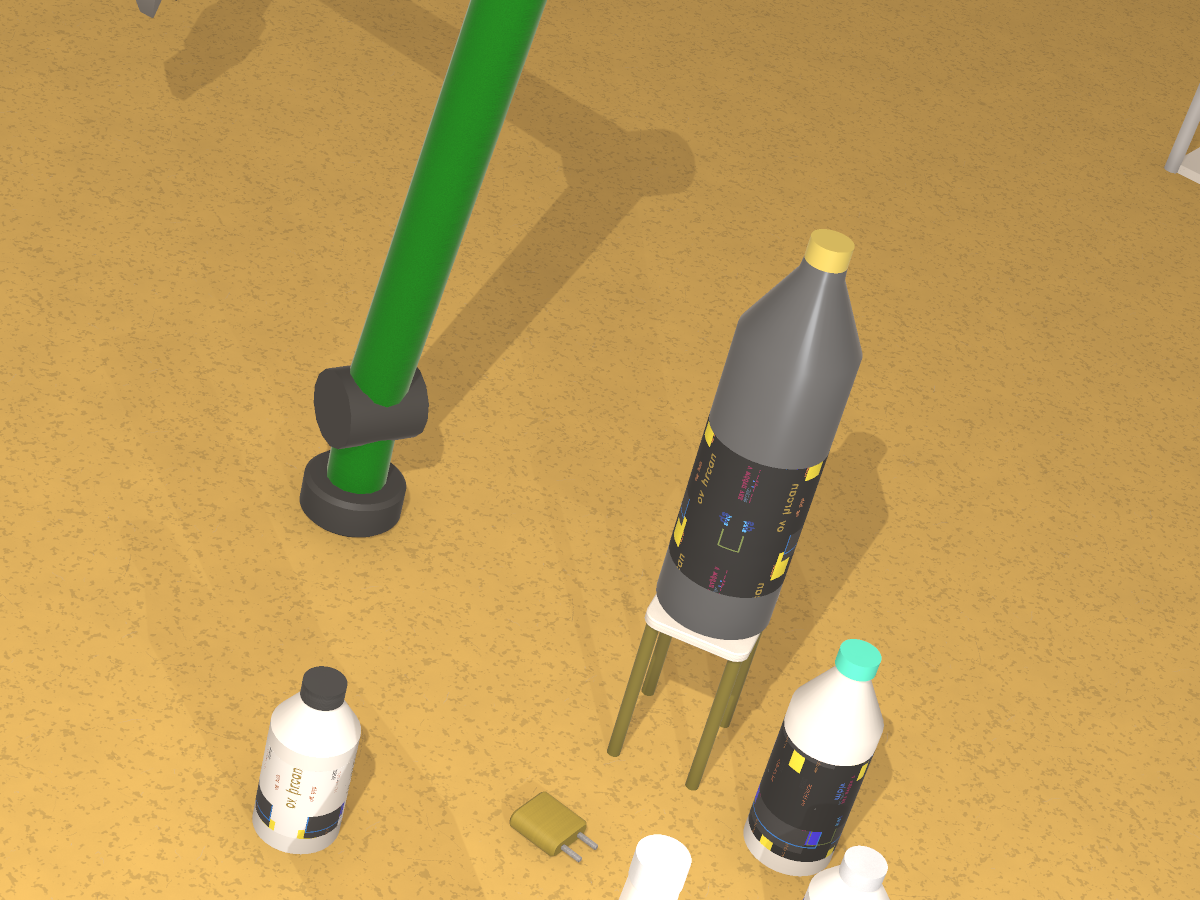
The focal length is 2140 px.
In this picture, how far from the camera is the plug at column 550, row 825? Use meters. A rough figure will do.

1.5

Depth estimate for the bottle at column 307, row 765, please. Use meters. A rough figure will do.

1.4

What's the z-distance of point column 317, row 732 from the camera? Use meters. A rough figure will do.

1.4

